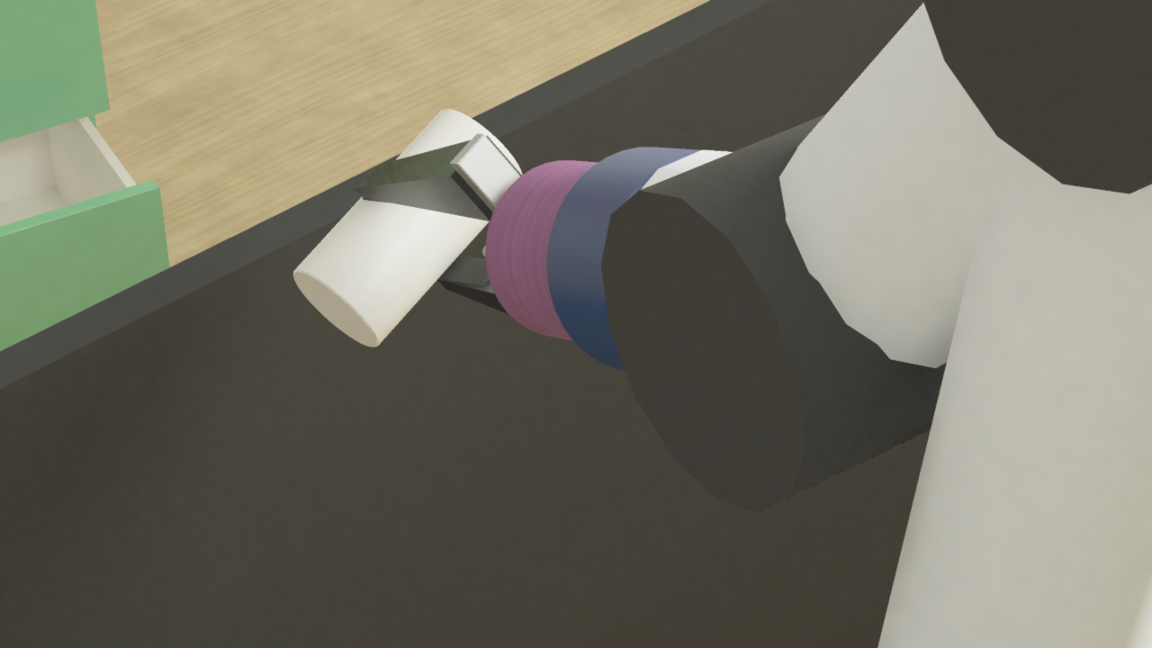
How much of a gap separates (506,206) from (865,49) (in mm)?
525

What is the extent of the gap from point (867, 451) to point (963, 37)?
0.17 m

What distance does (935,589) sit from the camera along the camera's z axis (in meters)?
0.71

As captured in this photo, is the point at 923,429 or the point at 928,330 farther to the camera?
the point at 923,429

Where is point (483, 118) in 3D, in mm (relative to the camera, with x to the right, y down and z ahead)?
(-42, -93, 1217)

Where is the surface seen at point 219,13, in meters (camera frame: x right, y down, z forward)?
(-0.378, -0.329, 2.863)

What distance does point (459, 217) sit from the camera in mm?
987

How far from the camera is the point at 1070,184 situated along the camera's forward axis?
1.872 feet

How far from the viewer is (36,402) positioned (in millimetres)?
1089

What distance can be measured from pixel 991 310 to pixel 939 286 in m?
0.03

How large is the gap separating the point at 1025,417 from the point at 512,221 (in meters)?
0.26

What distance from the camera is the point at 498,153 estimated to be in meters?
0.89

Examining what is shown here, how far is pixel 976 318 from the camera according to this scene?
64.9 cm

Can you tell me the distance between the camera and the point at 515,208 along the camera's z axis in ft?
2.86

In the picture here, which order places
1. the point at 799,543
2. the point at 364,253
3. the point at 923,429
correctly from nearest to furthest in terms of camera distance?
1. the point at 923,429
2. the point at 364,253
3. the point at 799,543

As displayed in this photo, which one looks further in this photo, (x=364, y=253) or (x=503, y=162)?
(x=364, y=253)

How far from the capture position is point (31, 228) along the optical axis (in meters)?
2.02
